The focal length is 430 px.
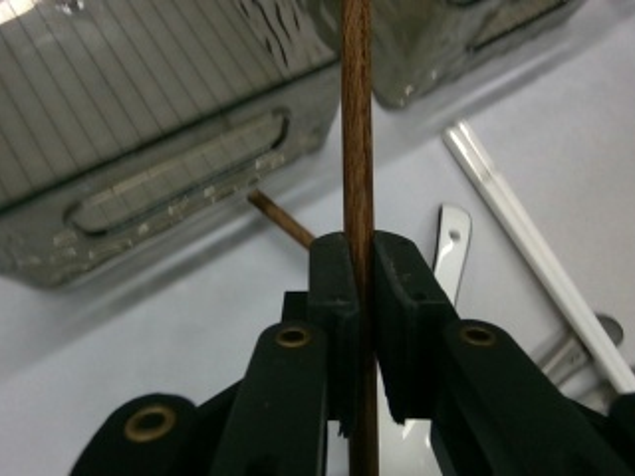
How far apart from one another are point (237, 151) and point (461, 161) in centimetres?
12.6

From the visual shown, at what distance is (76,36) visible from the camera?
0.21 m

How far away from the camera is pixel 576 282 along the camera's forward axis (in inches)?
8.74

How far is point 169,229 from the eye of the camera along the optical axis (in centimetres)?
19.4

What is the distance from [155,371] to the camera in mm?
182

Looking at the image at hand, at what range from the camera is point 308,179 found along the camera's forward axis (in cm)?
21.5

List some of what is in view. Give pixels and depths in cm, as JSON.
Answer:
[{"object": "brown wooden chopstick", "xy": [358, 149], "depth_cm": 9.6}]

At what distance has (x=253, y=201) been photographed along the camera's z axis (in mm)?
204

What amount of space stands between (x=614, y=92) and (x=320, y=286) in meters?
0.27

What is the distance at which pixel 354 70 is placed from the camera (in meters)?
0.10

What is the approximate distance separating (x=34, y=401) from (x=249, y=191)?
0.12 meters

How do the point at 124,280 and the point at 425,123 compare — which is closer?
the point at 124,280

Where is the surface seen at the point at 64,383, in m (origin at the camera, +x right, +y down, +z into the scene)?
(-0.103, 0.059, 0.175)

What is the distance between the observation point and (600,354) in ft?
0.66

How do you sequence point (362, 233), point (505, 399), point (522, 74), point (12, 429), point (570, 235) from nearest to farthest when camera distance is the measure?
point (505, 399) < point (362, 233) < point (12, 429) < point (570, 235) < point (522, 74)

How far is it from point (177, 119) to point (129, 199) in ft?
0.25

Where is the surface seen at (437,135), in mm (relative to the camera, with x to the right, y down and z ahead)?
(65, -56, 233)
